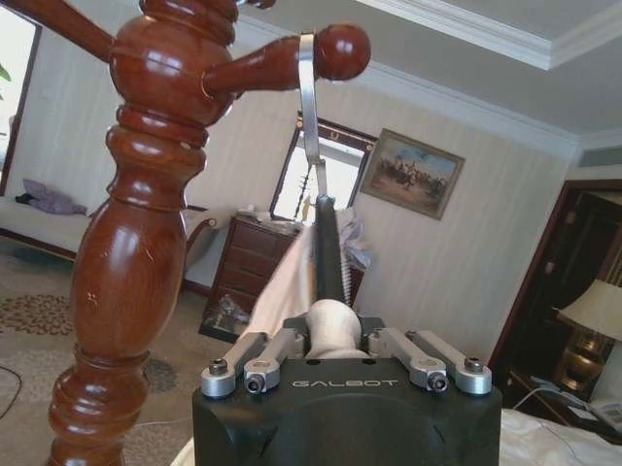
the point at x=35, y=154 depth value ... 344 centimetres
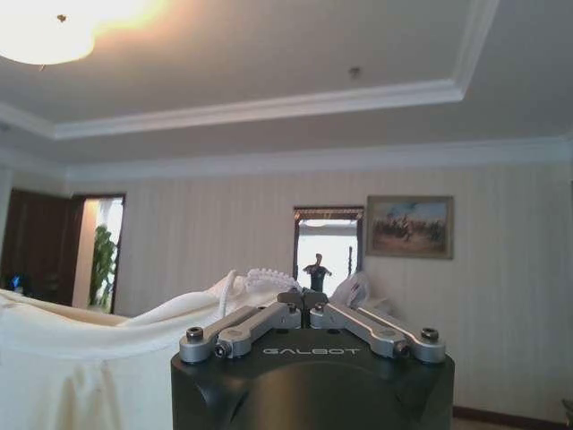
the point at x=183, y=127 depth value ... 325 centimetres
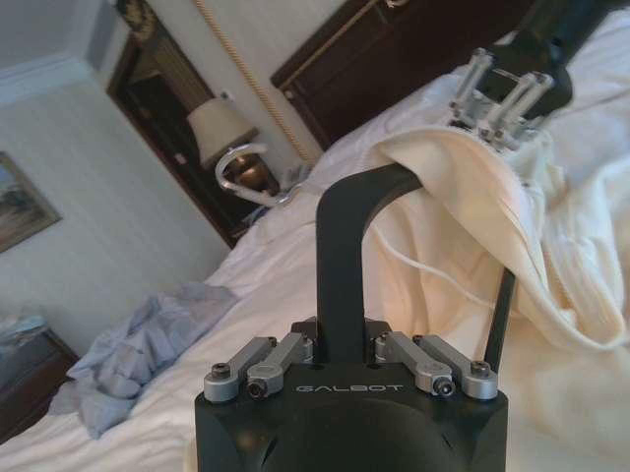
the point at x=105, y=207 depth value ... 317 centimetres
